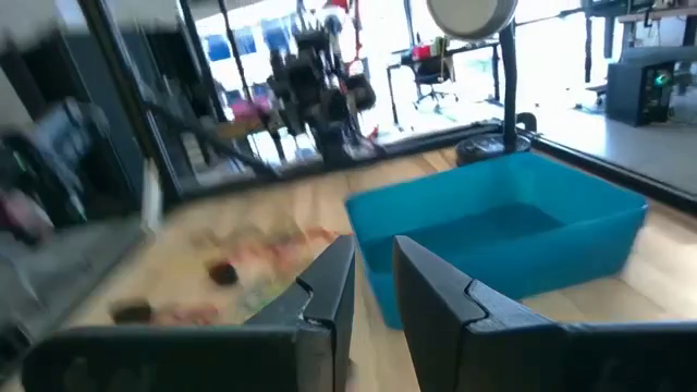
Q: In which lateral direction, left or right, does the teal-blue bin at <530, 223> sit relative to the gripper?
A: In the photo, the teal-blue bin at <530, 223> is found to the right of the gripper.
Q: Would the gripper still be short of the teal-blue bin at <530, 223> after advancing 10 cm in the direction it points? Answer yes or no.
A: yes
